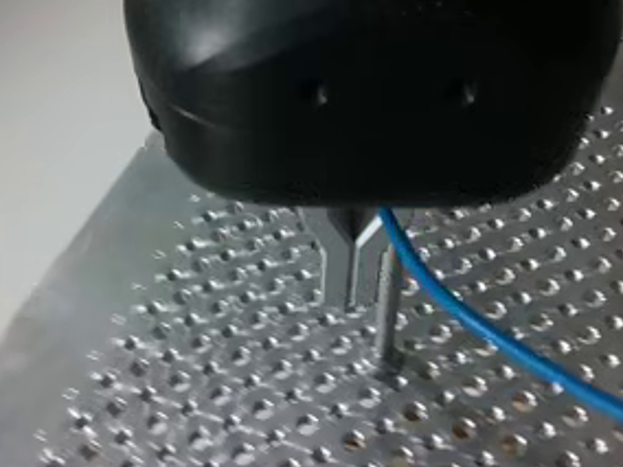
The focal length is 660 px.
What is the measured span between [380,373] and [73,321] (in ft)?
0.48

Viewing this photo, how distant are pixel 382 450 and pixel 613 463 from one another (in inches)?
3.47

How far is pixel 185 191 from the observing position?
1.179 ft

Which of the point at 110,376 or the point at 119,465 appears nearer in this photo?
the point at 119,465

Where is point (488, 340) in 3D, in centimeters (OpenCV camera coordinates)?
(7.6, 4.7, 28.8)

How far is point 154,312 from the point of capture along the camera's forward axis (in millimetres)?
313

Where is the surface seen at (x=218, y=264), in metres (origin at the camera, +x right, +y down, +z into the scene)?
(-0.046, 0.015, 0.328)

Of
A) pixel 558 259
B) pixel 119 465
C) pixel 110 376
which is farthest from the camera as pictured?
pixel 558 259

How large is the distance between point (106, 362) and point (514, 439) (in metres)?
0.18

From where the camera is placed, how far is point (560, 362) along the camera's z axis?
0.28 metres

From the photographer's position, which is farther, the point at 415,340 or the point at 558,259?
the point at 558,259

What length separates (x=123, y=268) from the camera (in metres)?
0.33

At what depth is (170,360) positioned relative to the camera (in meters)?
0.30

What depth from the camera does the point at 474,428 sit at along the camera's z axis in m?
0.27

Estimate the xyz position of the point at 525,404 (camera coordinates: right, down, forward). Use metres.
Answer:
(0.089, 0.071, 0.277)

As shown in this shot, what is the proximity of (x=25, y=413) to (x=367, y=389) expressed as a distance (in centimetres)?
14.7

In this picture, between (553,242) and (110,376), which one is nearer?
(110,376)

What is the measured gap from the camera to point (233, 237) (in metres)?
0.34

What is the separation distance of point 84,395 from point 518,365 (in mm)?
188

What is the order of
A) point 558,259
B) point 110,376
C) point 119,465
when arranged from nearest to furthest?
1. point 119,465
2. point 110,376
3. point 558,259

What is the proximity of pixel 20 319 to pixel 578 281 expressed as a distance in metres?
0.26

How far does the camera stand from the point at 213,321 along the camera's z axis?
1.007ft

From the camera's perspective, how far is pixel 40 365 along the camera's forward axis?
0.975ft
